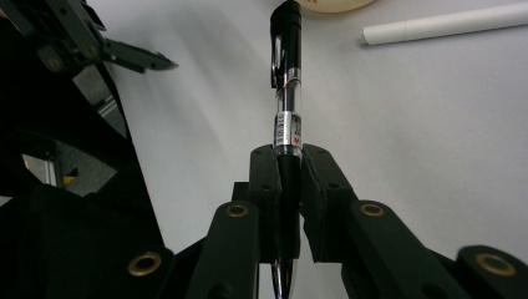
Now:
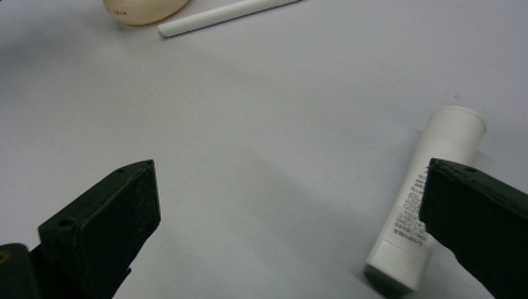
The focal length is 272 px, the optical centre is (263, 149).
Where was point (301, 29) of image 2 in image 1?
out of view
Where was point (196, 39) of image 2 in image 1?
[416, 59]
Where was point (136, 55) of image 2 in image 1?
[324, 67]
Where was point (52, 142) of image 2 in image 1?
[233, 179]
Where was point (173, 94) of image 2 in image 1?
[388, 155]
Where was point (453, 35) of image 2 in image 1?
out of view
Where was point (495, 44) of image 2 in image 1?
out of view
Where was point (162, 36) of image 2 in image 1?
[361, 42]
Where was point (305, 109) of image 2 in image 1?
out of view
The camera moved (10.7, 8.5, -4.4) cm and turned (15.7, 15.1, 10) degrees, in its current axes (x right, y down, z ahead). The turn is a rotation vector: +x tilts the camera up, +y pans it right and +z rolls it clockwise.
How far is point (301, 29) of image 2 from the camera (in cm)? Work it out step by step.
Same point in image 1: out of view, so can't triangulate
Depth: about 22.8 cm
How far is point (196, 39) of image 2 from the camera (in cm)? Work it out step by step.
Same point in image 1: (416, 59)
Lens distortion: small
Corrected for the turn = (416, 59) rotated by (-15.7, -15.1, -10) degrees = (318, 126)
Parallax in x = 318 - 196 = 122 px
Pixels from centre = 318 - 263 = 55 px
Depth = (focal length * move right - pixels from centre * move ahead) / parallax = (272 * 10.7 - 55 * (-4.4)) / 122 = (2910.4 - (-242)) / 122 = 3152.4 / 122 = 25.8 cm
